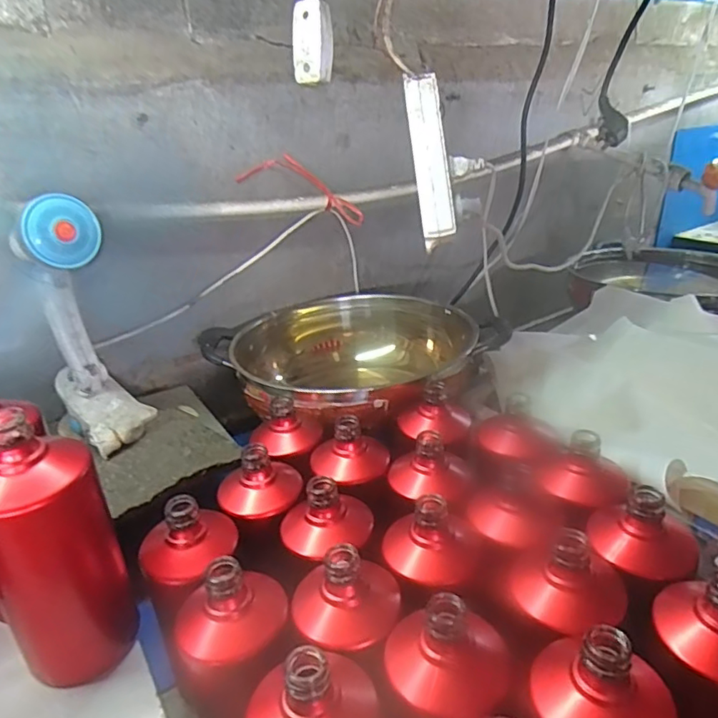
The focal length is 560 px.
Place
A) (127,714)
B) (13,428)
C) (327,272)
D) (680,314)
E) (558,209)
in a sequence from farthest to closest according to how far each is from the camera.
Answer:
1. (558,209)
2. (327,272)
3. (680,314)
4. (127,714)
5. (13,428)

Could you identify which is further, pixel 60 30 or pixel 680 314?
pixel 680 314

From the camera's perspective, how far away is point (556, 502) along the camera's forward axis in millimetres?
484

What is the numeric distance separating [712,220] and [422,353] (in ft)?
3.930

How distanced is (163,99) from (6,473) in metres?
0.529

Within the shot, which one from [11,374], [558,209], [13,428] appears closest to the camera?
[13,428]

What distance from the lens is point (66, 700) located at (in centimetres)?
39.6

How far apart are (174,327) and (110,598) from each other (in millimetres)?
459

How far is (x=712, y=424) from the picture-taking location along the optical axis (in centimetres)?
66.0

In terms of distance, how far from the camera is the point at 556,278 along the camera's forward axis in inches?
46.39

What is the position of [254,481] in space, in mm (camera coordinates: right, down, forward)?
(-98, 114, 521)

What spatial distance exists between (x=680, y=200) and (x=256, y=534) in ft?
4.936

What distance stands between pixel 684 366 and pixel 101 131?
790mm

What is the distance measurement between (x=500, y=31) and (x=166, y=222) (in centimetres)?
71.0

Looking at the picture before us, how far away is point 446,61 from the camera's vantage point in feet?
3.078

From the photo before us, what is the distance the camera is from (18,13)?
0.635m

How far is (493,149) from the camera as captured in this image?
102.5 cm

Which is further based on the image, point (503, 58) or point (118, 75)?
point (503, 58)

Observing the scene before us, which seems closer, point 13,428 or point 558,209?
point 13,428

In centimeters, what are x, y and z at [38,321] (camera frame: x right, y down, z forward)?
(-36.3, -4.2, 63.4)

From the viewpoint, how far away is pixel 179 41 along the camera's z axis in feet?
2.357

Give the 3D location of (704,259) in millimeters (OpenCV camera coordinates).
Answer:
(621, -180, 1008)

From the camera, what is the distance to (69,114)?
65.3 cm
